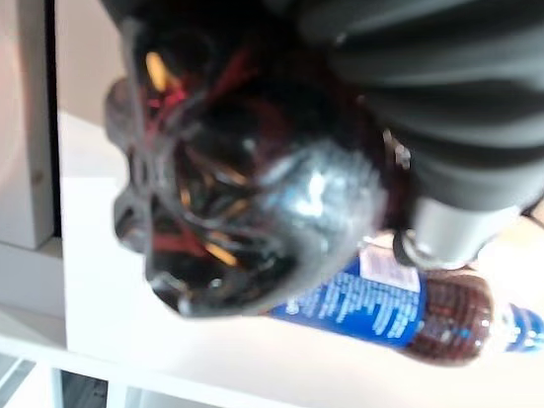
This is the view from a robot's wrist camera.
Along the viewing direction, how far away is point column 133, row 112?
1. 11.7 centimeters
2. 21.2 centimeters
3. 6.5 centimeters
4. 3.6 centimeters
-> 3.
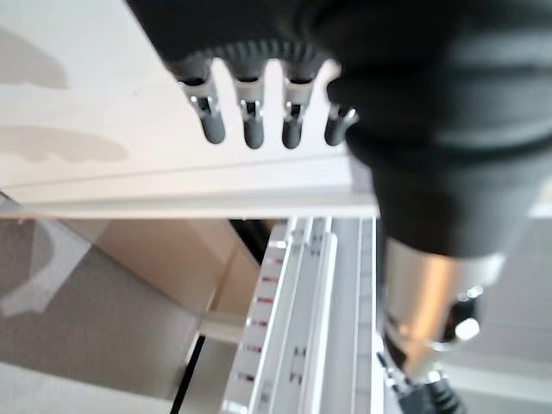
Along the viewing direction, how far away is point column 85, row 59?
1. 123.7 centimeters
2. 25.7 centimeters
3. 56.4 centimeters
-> 2.
